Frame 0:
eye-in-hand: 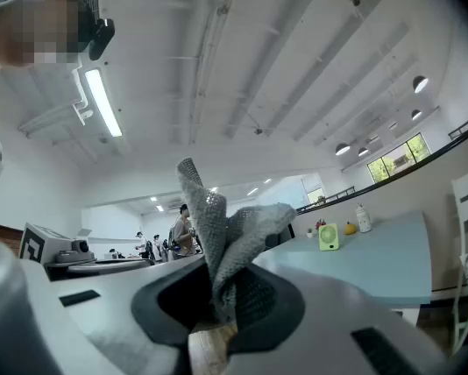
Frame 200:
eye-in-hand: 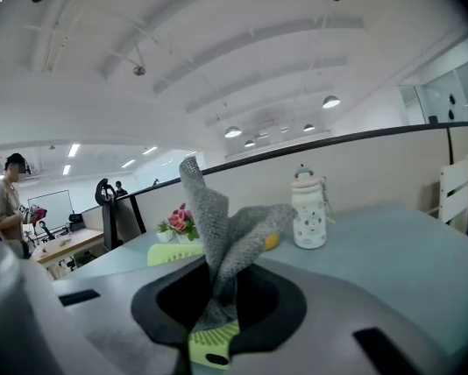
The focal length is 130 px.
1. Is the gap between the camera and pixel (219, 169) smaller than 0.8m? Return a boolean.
True
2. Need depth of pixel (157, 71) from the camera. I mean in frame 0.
About 1.46m.
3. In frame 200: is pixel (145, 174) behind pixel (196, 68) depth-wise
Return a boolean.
True
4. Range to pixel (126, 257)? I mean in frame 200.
About 0.39m.
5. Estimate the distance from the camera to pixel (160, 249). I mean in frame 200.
About 0.13m.
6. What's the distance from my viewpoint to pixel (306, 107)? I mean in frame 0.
About 3.44m.
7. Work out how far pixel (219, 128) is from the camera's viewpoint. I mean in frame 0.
About 3.37m.
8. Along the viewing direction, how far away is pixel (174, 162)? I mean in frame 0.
About 2.98m.
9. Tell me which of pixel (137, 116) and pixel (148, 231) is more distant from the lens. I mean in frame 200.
Pixel (137, 116).
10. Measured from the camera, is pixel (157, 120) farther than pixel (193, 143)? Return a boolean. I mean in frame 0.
False
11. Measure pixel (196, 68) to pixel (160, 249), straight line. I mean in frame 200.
About 3.65m.
